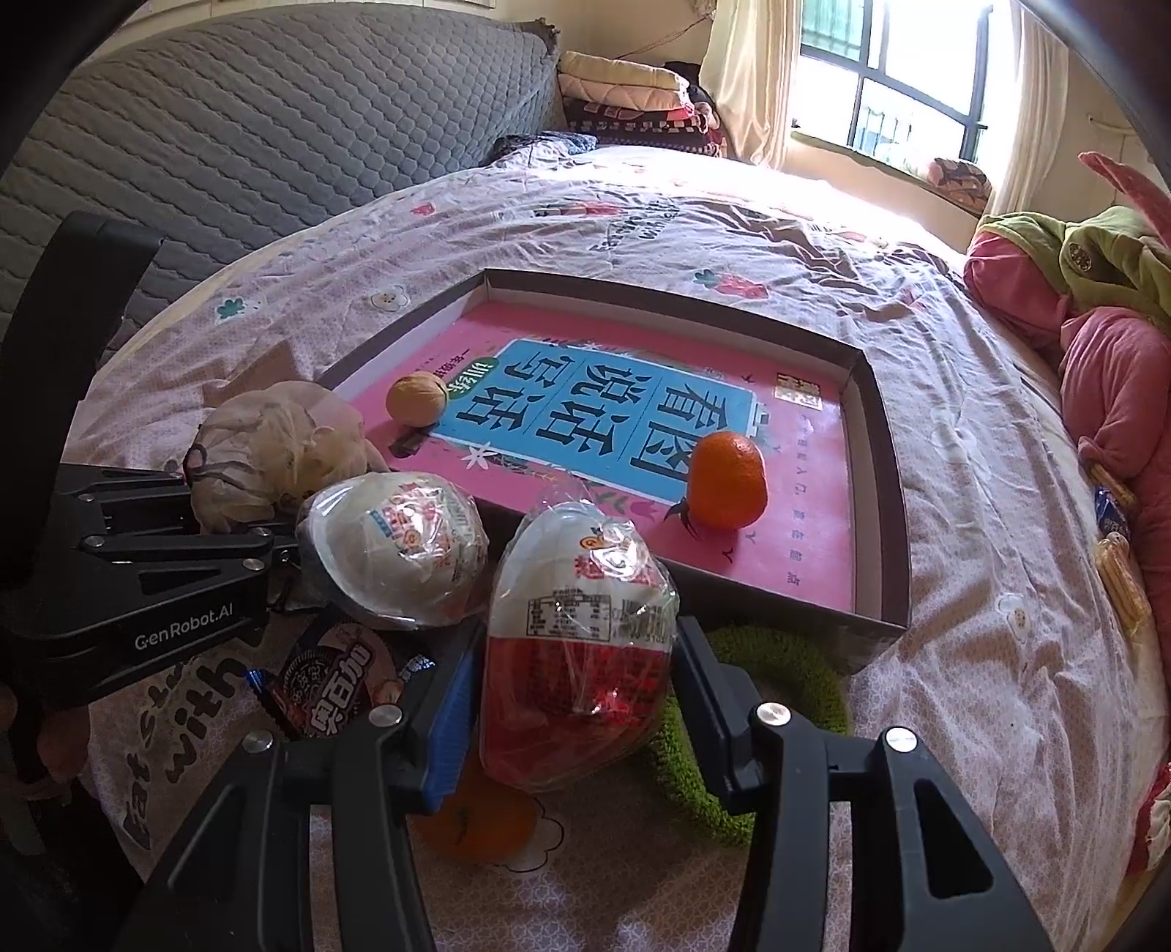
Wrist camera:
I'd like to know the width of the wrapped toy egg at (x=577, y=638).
4.4 cm.
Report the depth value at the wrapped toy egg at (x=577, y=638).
9.6 cm.
